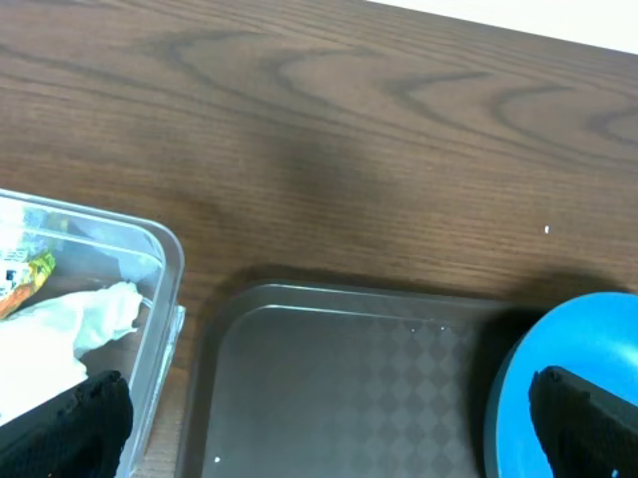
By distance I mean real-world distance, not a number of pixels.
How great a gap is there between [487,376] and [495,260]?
89mm

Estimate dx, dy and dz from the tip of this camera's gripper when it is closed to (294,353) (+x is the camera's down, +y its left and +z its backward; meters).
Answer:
(0.040, 0.017, -0.182)

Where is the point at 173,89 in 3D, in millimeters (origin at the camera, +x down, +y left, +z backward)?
(-117, 114, -340)

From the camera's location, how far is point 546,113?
0.401 m

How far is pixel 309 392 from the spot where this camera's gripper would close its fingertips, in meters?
0.187

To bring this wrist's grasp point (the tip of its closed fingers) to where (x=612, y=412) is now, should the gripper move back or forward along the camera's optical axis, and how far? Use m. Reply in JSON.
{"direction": "back", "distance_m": 0.023}

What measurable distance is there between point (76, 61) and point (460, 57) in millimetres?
333

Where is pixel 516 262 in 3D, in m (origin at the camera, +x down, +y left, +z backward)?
(0.018, -0.155, -0.336)

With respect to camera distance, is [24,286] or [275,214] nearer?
[24,286]

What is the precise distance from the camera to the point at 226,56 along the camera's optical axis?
1.185 ft

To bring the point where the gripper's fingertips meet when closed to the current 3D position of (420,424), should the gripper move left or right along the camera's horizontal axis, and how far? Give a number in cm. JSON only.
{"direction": "right", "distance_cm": 6.5}

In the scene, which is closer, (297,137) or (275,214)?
(275,214)

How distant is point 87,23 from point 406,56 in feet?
0.893

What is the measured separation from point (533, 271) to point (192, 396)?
0.266 metres

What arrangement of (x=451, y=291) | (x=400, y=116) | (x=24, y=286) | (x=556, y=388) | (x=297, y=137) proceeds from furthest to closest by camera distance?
(x=400, y=116), (x=297, y=137), (x=451, y=291), (x=24, y=286), (x=556, y=388)

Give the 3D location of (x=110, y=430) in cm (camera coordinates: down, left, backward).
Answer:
(4.3, 4.6, -9.6)

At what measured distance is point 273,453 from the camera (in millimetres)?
255

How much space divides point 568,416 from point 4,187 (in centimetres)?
33.8

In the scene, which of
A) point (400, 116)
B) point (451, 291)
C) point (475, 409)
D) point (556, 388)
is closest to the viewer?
point (556, 388)

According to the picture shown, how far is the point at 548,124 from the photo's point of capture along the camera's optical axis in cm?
39.6

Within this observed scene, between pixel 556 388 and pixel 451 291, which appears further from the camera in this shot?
pixel 451 291

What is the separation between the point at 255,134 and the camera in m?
0.337

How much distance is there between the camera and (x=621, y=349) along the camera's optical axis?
0.307 metres

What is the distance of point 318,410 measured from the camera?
0.268 metres

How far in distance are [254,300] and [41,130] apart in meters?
0.197

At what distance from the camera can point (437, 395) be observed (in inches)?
11.19

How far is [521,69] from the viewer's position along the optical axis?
417 millimetres
